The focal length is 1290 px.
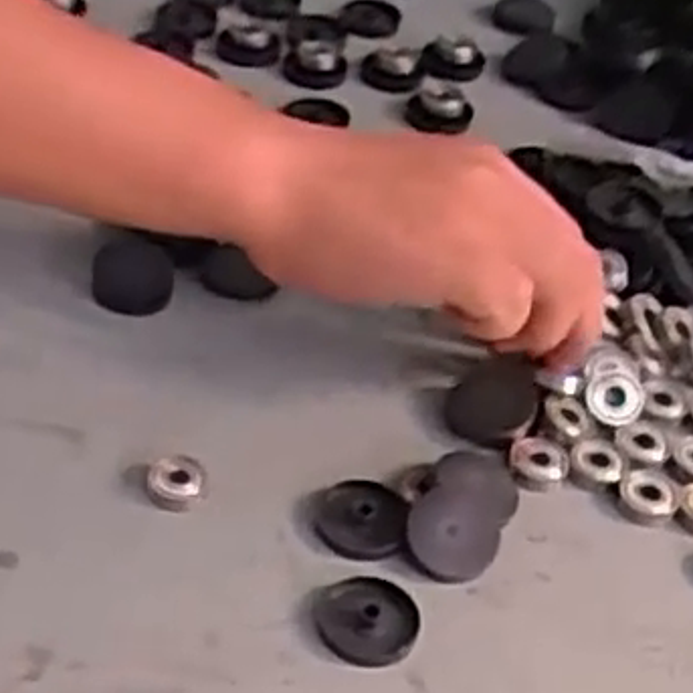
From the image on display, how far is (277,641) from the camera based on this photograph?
413 mm

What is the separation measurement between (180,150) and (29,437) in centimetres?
11.9

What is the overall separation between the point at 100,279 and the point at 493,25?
31.8cm

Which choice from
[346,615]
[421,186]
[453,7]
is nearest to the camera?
[346,615]

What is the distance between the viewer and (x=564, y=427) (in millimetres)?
495

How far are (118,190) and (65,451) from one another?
3.84 inches

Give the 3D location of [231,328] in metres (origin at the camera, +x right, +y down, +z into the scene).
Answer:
(-0.047, -0.007, 0.525)

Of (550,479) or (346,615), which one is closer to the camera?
(346,615)

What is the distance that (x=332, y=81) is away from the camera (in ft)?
2.160

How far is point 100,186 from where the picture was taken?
17.57 inches

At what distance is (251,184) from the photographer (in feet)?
1.490

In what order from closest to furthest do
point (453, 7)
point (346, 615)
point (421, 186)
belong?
1. point (346, 615)
2. point (421, 186)
3. point (453, 7)

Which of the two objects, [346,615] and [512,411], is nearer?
[346,615]

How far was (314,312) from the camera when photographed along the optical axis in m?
0.537

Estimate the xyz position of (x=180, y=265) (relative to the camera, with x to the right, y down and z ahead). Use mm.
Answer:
(-70, -34, 546)

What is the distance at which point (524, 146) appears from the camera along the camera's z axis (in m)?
0.634

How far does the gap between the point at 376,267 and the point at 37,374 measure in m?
0.136

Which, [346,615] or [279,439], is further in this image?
[279,439]

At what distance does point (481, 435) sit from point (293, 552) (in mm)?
93

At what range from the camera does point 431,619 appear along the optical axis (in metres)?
0.431

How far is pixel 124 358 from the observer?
0.503 m

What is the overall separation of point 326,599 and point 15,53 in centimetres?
20.8

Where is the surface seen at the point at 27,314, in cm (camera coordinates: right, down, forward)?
(-12.8, -1.3, 51.2)
